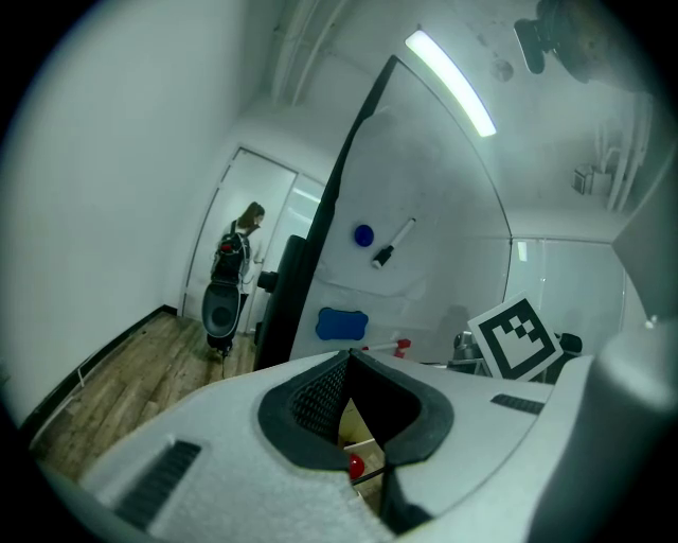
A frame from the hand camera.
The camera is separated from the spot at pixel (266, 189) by 1.97 m.
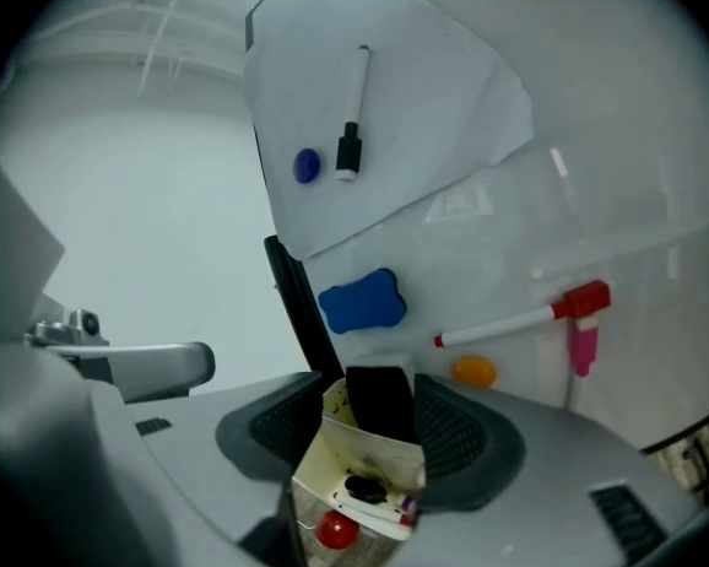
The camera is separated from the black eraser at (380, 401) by 0.13 m.
